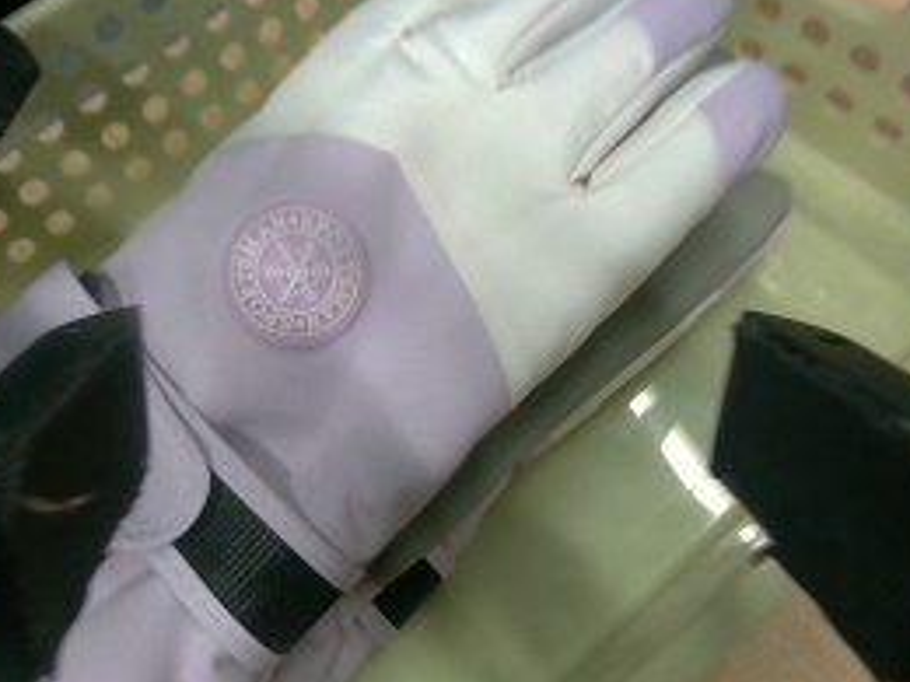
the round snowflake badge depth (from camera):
6.1 inches
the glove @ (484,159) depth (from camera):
6.3 inches
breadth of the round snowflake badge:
1.1 inches
